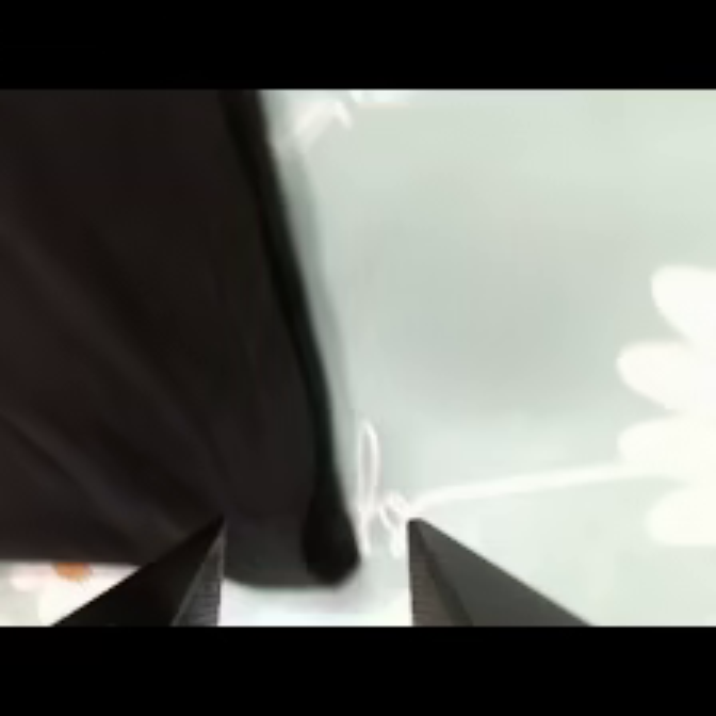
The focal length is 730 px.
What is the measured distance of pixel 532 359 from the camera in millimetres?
193

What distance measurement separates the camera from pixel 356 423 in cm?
23.1

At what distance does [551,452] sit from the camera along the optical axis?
19.8 cm

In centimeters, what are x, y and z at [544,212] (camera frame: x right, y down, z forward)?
(5.7, -4.5, 18.0)

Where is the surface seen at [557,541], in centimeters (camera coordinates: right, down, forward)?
(6.9, 4.0, 20.6)

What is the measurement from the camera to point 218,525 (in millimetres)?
190

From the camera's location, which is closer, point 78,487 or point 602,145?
point 602,145

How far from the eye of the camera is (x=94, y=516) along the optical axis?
317 mm

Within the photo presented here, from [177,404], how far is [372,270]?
0.098 metres

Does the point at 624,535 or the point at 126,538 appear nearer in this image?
the point at 624,535

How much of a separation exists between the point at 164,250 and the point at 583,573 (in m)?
0.167

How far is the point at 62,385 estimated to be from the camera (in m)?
0.307

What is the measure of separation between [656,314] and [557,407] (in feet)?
0.112

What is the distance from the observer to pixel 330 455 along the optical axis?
24.1 cm

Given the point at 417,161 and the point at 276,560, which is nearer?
the point at 417,161

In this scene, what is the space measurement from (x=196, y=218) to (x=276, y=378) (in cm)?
5.8

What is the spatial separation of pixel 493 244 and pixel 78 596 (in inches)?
9.96

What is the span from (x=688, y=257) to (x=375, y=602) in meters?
0.147

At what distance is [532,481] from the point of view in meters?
0.204

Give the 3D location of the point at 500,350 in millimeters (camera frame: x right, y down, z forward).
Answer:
(51, -13, 198)

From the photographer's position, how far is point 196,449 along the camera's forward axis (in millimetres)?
273
